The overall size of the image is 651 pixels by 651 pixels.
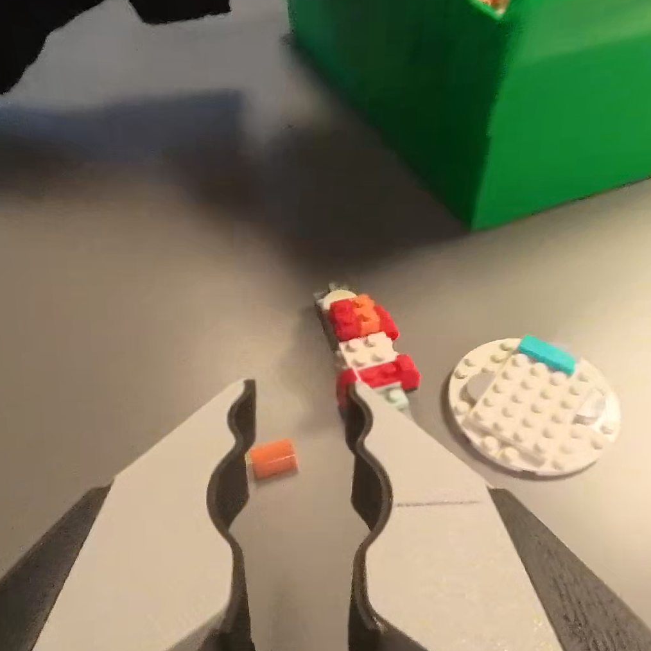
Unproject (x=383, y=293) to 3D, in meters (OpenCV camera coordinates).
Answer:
(0.027, -0.012, 0.255)

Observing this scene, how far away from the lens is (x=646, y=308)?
244 millimetres

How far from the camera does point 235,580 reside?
0.07 metres

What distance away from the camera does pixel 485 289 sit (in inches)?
10.05

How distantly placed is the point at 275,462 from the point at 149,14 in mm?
287

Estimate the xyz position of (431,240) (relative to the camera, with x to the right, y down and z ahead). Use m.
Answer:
(0.053, -0.039, 0.281)

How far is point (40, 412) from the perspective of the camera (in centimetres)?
20.9

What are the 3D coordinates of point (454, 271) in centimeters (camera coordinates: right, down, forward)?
(6.2, -2.3, 26.4)

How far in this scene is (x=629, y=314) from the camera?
0.24 metres

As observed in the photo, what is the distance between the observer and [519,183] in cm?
27.1

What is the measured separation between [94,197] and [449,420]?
0.24 meters

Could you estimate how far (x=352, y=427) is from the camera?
12.5 cm

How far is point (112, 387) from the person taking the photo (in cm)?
21.8

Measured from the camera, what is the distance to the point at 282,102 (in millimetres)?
387

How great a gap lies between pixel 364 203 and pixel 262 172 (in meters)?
0.07
